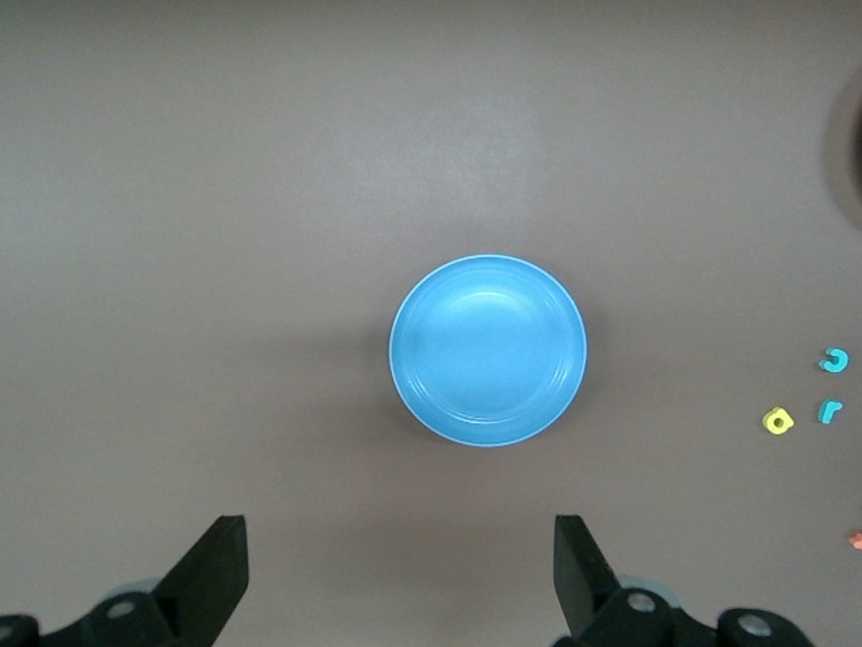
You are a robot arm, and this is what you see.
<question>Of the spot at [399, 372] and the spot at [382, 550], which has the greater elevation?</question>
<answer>the spot at [399, 372]</answer>
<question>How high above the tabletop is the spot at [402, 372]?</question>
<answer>about 1.7 cm</answer>
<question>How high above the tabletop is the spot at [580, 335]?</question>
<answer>about 2.6 cm</answer>
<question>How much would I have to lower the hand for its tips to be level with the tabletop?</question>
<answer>about 38.6 cm</answer>
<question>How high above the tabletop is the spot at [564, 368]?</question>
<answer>about 1.6 cm</answer>
